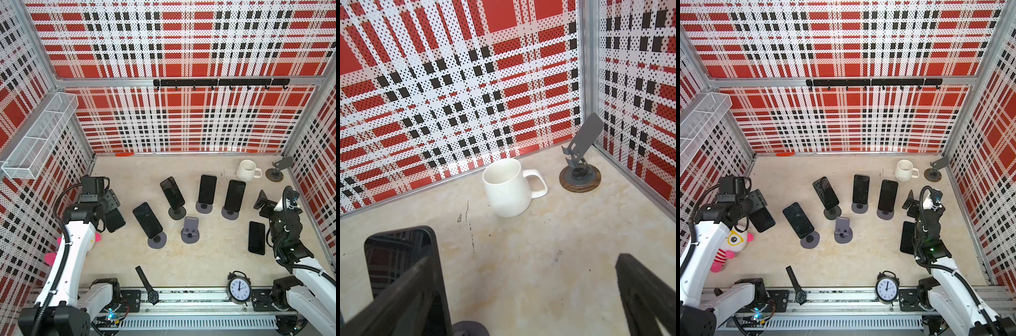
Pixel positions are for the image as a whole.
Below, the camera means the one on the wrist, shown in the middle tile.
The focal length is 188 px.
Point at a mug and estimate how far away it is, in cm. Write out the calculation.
Pixel: (506, 189)
Edges: (499, 160), (526, 209)
Span in the image = √((526 - 499)² + (209 - 160)²) = 56 px
Real span ≈ 11.3 cm
Depth = focal length × real span / span in the image = 188 × 11.3 / 56 = 37.9 cm
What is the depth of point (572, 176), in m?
0.435
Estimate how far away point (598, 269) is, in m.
0.282
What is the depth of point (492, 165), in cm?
40.2
